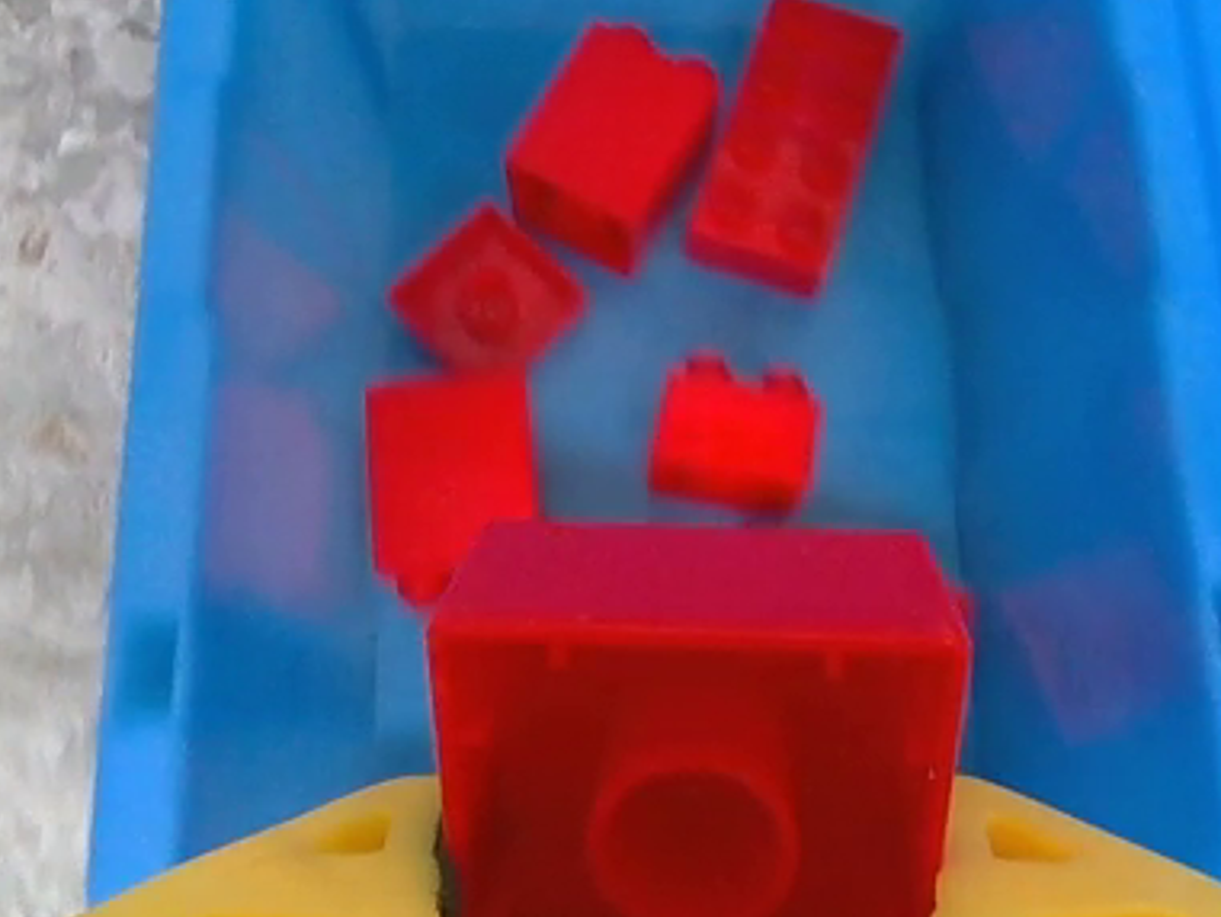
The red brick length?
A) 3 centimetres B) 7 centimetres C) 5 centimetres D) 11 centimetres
C) 5 centimetres
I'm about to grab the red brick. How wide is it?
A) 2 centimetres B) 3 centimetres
B) 3 centimetres
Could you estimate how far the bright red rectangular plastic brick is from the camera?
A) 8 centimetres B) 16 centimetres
A) 8 centimetres
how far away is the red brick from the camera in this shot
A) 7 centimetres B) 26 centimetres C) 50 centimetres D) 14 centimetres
B) 26 centimetres
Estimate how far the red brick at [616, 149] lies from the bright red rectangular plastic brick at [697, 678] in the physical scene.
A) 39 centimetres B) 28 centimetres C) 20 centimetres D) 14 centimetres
C) 20 centimetres
